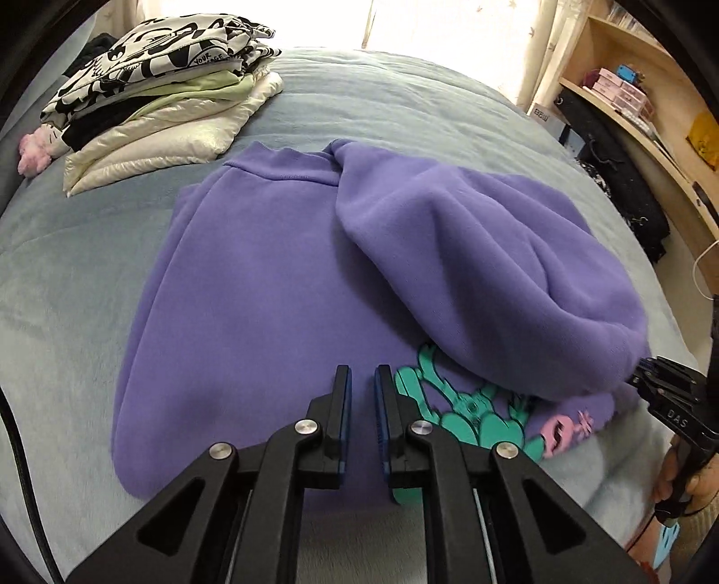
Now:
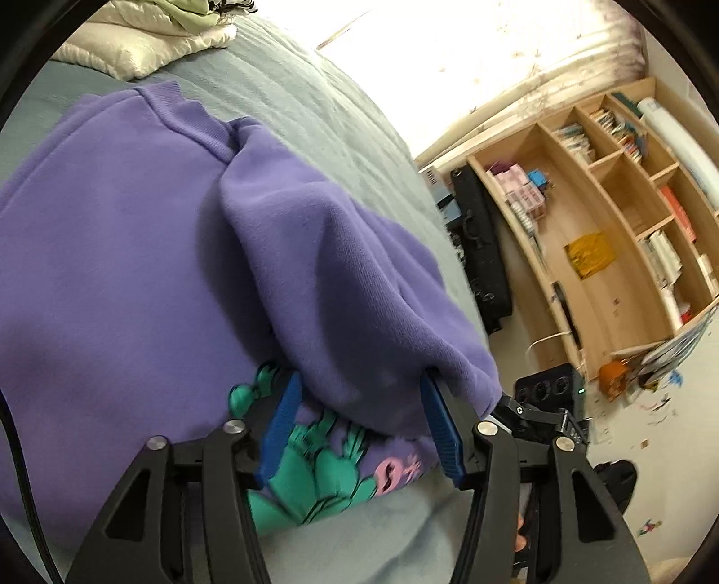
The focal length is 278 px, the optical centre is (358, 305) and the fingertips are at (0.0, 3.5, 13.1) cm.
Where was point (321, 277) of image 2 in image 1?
[445, 266]
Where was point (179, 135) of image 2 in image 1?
[285, 181]
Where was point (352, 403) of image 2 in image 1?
[500, 372]
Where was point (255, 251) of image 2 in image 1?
[380, 259]
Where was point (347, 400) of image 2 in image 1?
[495, 370]
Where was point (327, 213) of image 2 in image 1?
[430, 205]
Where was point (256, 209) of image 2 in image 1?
[369, 223]
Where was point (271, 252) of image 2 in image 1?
[393, 256]
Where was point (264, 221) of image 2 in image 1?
[379, 232]
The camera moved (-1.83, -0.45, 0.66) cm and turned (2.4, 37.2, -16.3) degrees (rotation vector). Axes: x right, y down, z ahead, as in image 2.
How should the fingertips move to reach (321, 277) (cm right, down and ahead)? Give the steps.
Match in image 1: (445, 266)
Lens distortion: too large to triangulate
Estimated depth ≈ 13.2 cm
Right of the camera = (x − centre x) × depth ÷ focal length = (321 − 358) × 13.2 ÷ 278 = -1.8 cm
Down from the camera = (y − centre y) × depth ÷ focal length = (277 − 305) × 13.2 ÷ 278 = -1.3 cm
Offset = (right, down, depth) − fingertips = (-1.8, -1.3, 13.2) − (0.0, 3.5, 13.1) = (-1.8, -4.8, 0.1) cm
Would the fingertips close on that exact spot? no
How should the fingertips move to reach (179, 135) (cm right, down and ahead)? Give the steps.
Match in image 1: (285, 181)
Lens distortion: too large to triangulate
Estimated depth ≈ 13.8 cm
Right of the camera ≈ -12.8 cm
Down from the camera ≈ -12.1 cm
Offset = (right, down, depth) − fingertips = (-12.8, -12.1, 13.8) − (0.0, 3.5, 13.1) = (-12.8, -15.6, 0.7) cm
Would the fingertips close on that exact spot? no
